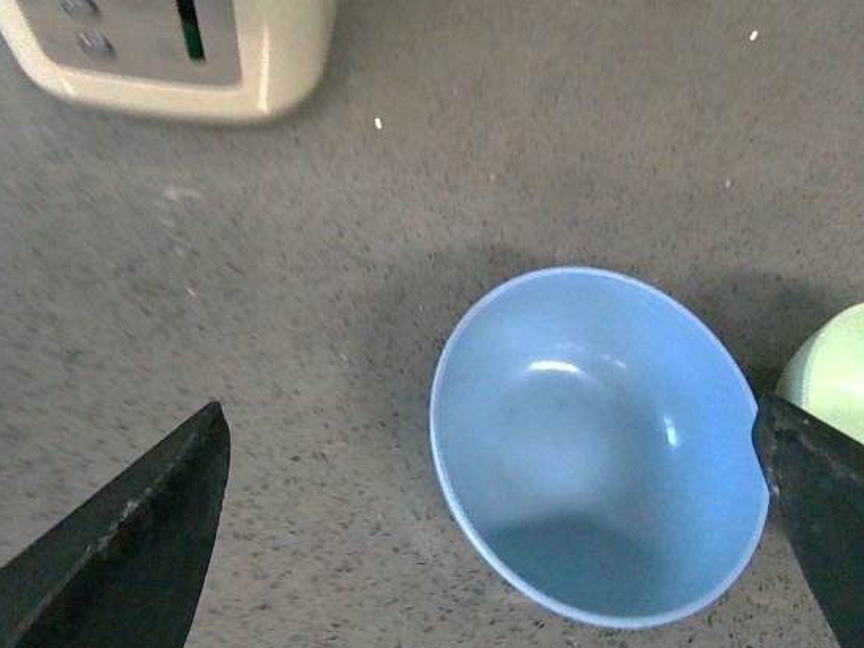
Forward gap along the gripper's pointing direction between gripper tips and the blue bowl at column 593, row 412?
15.5 centimeters.
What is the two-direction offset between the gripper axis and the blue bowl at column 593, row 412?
Move 7.3 centimeters to the right and 13.5 centimeters down.
